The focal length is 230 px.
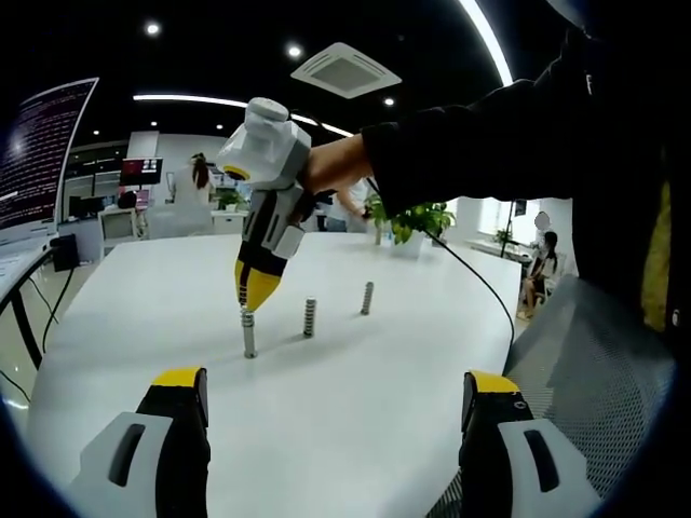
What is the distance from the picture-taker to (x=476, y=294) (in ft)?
1.881

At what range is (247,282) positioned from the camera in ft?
0.705

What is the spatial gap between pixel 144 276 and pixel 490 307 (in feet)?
2.834

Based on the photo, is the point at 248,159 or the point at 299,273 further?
the point at 299,273

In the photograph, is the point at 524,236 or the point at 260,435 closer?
the point at 260,435

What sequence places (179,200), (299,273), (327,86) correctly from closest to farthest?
(299,273)
(179,200)
(327,86)

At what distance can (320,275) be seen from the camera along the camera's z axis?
1.930ft

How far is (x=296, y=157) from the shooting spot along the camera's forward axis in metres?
0.184

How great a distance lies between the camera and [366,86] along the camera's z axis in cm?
210.1

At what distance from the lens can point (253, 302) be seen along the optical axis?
0.711 feet

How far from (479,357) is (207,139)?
620.6cm

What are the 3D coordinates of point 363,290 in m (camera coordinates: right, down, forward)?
(0.053, 0.051, 0.520)

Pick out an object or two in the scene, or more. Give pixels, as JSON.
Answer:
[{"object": "ceiling vent", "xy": [347, 71]}]

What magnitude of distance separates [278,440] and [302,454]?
0.024 m

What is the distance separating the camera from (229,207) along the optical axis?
124.93 inches

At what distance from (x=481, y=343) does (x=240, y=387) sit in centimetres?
36.2

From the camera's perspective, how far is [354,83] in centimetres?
203.6

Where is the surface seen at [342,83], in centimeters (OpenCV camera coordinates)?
(3.4, -220.2, 205.6)
